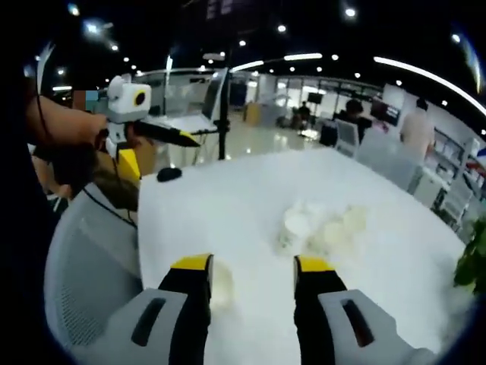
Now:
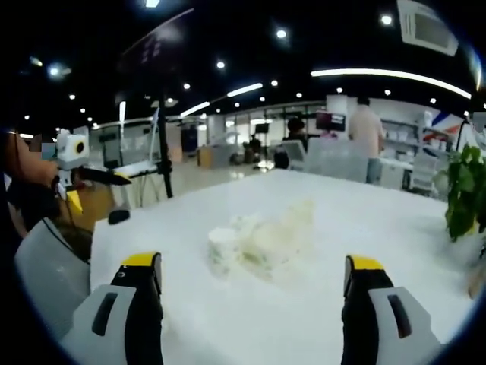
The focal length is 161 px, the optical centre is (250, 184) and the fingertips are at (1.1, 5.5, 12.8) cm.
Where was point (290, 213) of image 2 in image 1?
[350, 214]
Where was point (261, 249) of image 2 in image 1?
[328, 246]
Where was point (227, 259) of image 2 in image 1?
[295, 247]
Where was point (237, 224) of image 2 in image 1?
[303, 212]
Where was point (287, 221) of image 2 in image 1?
[348, 222]
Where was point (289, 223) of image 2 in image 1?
[350, 225]
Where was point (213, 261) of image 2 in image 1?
[282, 245]
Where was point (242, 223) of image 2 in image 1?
[307, 211]
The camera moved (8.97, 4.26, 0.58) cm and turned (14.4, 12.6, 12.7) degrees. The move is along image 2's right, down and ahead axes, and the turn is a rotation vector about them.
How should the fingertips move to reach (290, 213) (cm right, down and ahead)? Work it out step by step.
Same point in image 1: (350, 214)
Lens distortion: too large to triangulate
Depth by eye ≈ 33.0 cm
Right of the camera ≈ 8.4 cm
Down from the camera ≈ 6.0 cm
Offset = (right, down, depth) - fingertips = (8.4, 6.0, 33.0) - (1.1, 5.5, 12.8) = (7.3, 0.5, 20.2) cm
Would the fingertips close on that exact spot? no
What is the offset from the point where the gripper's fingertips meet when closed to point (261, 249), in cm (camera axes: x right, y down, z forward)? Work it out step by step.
Same point in image 1: (328, 246)
Lens distortion: too large to triangulate
Depth by eye ≈ 23.0 cm
Right of the camera ≈ 1.6 cm
Down from the camera ≈ 9.7 cm
Offset = (right, down, depth) - fingertips = (1.6, 9.7, 23.0) - (1.1, 5.5, 12.8) = (0.5, 4.2, 10.2) cm
Would the fingertips close on that exact spot? no
